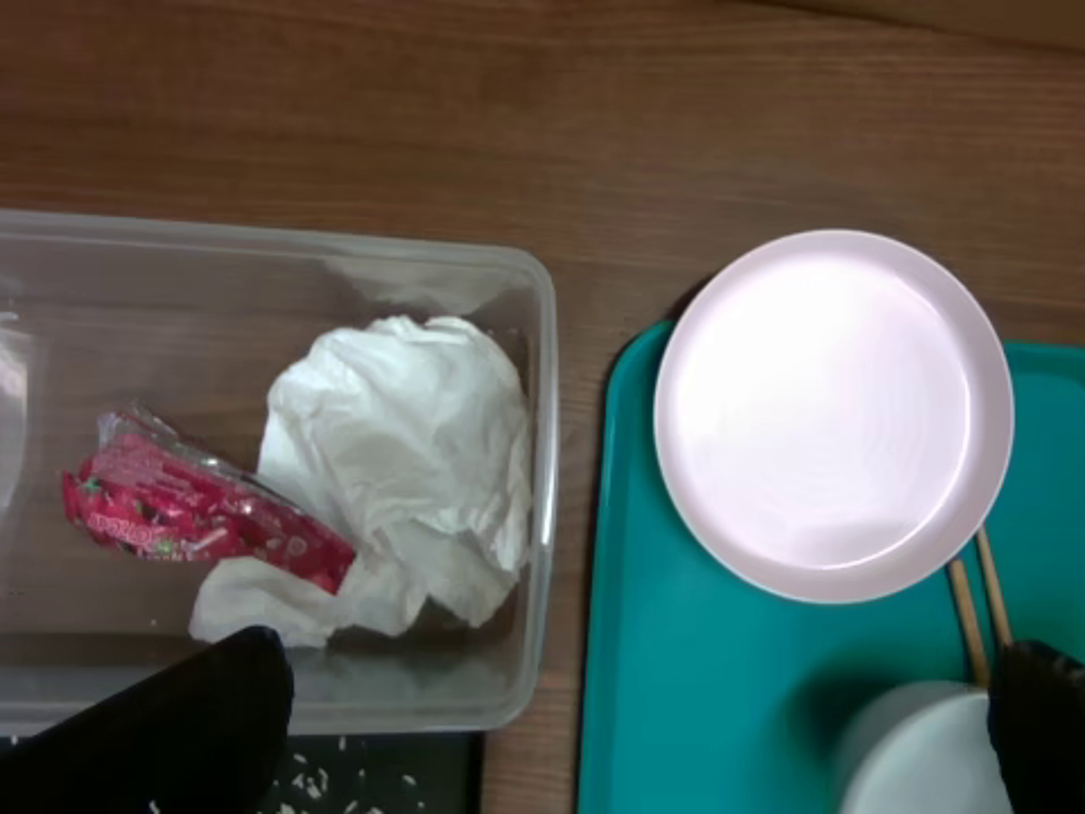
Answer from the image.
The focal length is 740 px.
Query: Test: the white bowl at (835,394) width greater than 370 mm? Yes or no?
Result: No.
